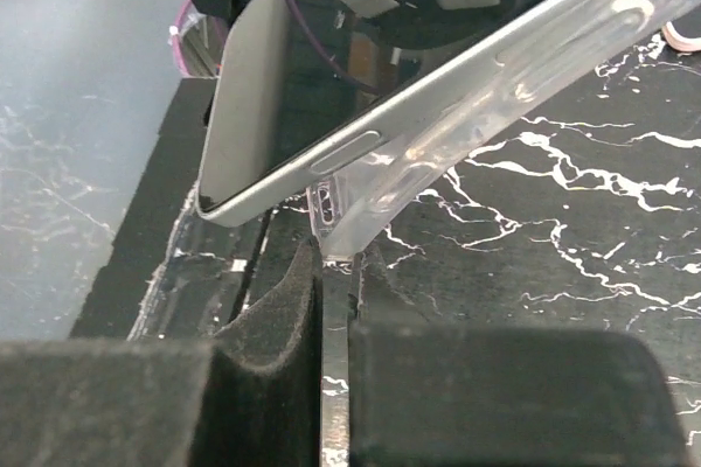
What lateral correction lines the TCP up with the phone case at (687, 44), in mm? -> right 246 mm
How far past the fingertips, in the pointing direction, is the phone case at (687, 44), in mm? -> 238 mm
